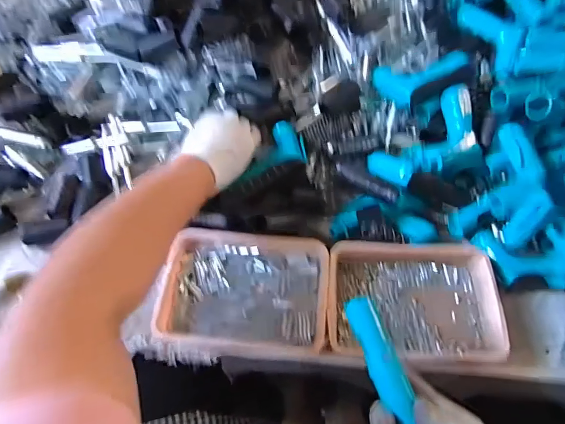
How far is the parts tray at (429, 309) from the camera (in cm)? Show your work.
Edge pixels: (328, 300), (502, 303)
Real size ~ 21.5 cm
Apparent size = sqrt((502 - 328)**2 + (303 - 300)**2) = 174 px
Focal length ~ 400 px
Depth = focal length * real size / apparent size = 400 * 21.5 / 174 = 49.4 cm
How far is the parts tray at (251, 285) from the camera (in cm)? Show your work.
Edge pixels: (158, 292), (327, 292)
Real size ~ 21.3 cm
Apparent size = 327 - 158 = 169 px
Depth = focal length * real size / apparent size = 400 * 21.3 / 169 = 50.4 cm
